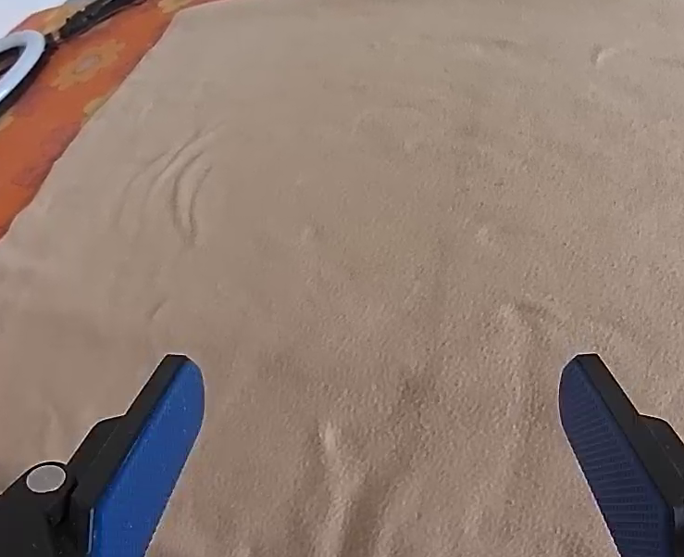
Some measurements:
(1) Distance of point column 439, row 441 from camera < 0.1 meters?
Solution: no
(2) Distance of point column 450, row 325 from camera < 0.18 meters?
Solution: no
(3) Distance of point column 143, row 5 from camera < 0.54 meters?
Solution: no
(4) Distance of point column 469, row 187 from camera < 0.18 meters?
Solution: no
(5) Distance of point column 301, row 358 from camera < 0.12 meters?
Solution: no
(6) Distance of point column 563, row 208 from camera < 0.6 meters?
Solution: yes
